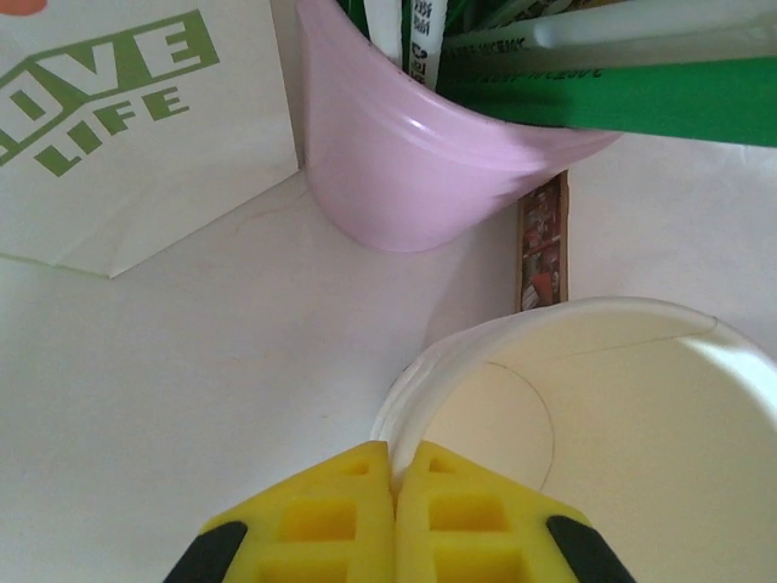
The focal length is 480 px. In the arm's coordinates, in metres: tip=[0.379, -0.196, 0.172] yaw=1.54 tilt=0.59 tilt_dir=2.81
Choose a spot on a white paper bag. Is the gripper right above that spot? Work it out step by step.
White paper bag: pixel (143, 109)
Going straight down, the gripper lands at: (338, 392)
Offset right in the image ≈ -0.065 m
Offset up in the image ≈ 0.092 m
Image right, in the arm's axes = (cos(yaw), sin(yaw)) = (cos(1.54), sin(1.54)) = (0.031, 1.000)
Image up, in the arm's axes = (-sin(yaw), cos(yaw)) = (-1.000, 0.031)
Move = offset right × image right + offset up × image up = -0.065 × (0.031, 1.000) + 0.092 × (-1.000, 0.031) = (-0.094, -0.062) m
Target = tip + move = (0.379, -0.196) + (-0.094, -0.062) = (0.285, -0.258) m
Length of the move = √((-0.094)² + (-0.062)²) = 0.113 m
Lined up (within 0.02 m)? 0.113 ≥ 0.02, so no
